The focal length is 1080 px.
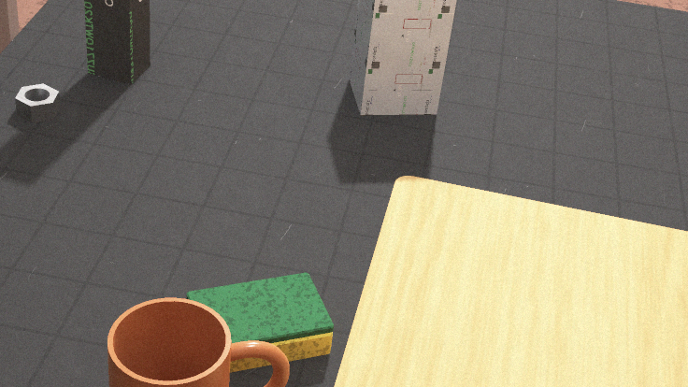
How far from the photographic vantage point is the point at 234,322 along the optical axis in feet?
2.30

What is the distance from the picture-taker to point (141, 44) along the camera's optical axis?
0.97 metres

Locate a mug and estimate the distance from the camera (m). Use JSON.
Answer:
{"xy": [182, 354], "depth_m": 0.664}

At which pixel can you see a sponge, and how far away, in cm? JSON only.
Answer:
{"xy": [272, 316], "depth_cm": 71.0}

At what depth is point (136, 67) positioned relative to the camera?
0.97 metres

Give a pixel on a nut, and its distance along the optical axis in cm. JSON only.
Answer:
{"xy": [37, 103], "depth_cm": 90.2}

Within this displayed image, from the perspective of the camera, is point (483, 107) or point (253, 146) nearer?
point (253, 146)

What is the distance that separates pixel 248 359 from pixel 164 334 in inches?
2.73

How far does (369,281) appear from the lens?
2.578 ft

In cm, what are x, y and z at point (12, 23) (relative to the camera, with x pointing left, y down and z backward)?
(54.5, -27.9, -176.6)

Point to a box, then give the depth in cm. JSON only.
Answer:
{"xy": [402, 35], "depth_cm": 92.3}

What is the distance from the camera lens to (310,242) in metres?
0.82

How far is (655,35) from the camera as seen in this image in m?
1.15

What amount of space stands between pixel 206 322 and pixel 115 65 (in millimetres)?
395

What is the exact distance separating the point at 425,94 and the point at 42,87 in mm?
334

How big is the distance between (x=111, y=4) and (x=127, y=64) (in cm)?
5.8

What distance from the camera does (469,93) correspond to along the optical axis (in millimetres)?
1015

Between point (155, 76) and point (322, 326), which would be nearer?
point (322, 326)

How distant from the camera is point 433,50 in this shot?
3.075ft

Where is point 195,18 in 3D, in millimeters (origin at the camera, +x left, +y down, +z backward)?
(149, -176, -1082)

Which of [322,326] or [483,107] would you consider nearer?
[322,326]
